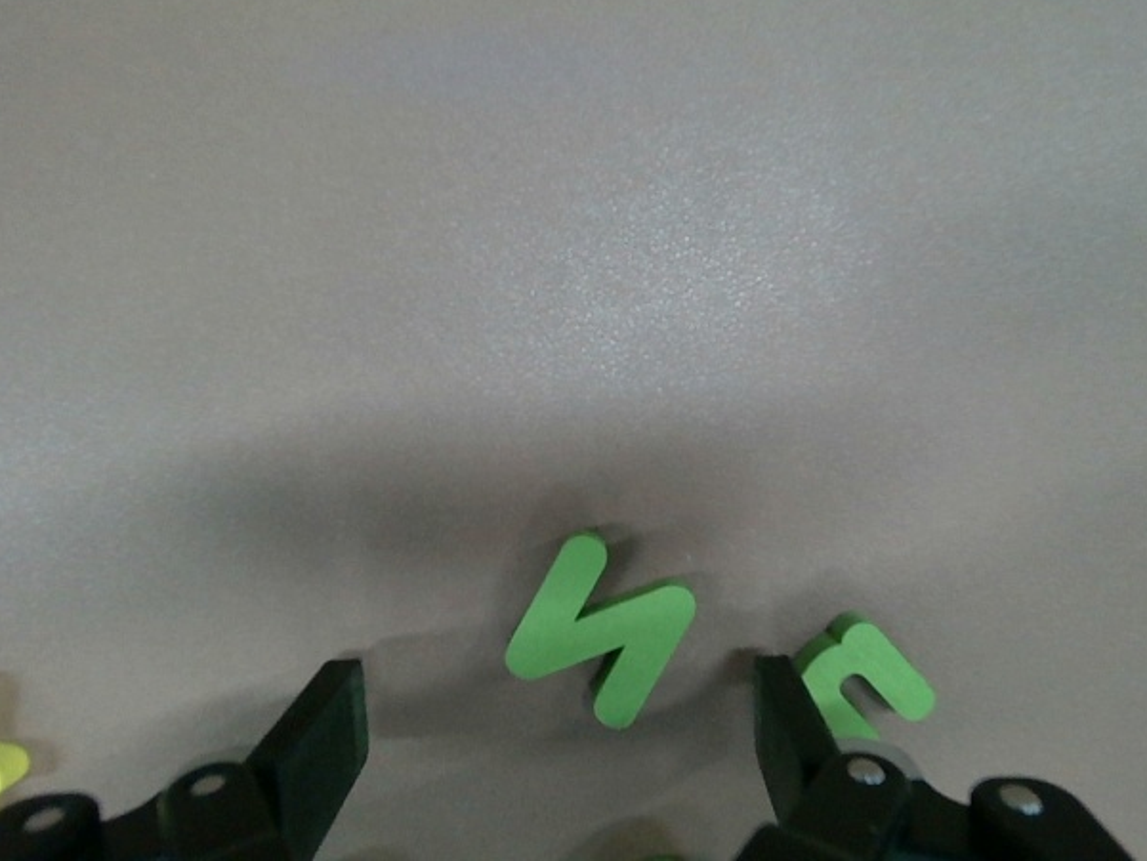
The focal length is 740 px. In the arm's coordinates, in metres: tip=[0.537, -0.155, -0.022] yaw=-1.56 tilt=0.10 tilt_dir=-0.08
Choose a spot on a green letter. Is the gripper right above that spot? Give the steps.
Green letter: pixel (602, 627)
Where the gripper would land: (561, 674)
Error right in the picture ≈ 0.009 m
Error up in the picture ≈ 0.017 m
Picture right, in the arm's axes = (cos(yaw), sin(yaw)) = (cos(-1.56), sin(-1.56)) = (0.011, -1.000)
Picture up, in the arm's axes = (-sin(yaw), cos(yaw)) = (1.000, 0.011)
Move = error right * picture right + error up * picture up = 0.009 * (0.011, -1.000) + 0.017 * (1.000, 0.011) = (0.017, -0.009) m
New position = tip + move = (0.537, -0.155) + (0.017, -0.009) = (0.554, -0.164) m
Distance to move = sqrt(0.017^2 + (-0.009)^2) = 0.019 m
Lined up (within 0.02 m)? 0.019 < 0.02, so yes
